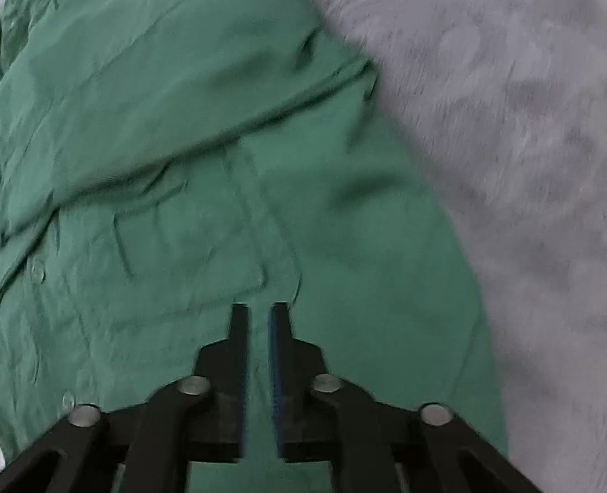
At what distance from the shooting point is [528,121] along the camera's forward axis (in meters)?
0.128

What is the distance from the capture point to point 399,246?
138mm

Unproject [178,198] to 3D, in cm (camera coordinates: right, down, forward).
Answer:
(-6.7, -2.6, 18.1)

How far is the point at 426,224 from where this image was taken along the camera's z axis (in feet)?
0.443

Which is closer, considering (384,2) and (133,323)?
(384,2)

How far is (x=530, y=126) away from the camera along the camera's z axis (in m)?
0.128

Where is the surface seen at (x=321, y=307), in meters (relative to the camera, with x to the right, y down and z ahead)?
(0.008, 0.026, 0.149)

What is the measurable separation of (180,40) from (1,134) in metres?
0.217

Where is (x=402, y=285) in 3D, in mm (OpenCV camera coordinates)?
(39, 15, 137)

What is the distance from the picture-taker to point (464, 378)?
0.398 ft

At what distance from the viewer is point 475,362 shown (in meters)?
0.121

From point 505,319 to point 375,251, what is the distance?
64mm

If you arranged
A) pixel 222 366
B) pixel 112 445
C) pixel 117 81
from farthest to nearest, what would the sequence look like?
pixel 117 81 → pixel 222 366 → pixel 112 445

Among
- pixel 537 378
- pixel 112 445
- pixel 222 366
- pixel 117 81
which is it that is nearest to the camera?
pixel 112 445

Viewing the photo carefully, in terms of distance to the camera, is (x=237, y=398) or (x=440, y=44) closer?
(x=237, y=398)

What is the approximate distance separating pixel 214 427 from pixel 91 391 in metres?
0.199

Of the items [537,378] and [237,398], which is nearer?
[237,398]

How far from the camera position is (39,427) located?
245mm

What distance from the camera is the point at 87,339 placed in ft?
0.679

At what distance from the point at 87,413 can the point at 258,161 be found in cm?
13.0

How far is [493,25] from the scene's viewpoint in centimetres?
12.4

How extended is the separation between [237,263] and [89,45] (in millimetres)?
189

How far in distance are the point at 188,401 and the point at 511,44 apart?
7.18 inches
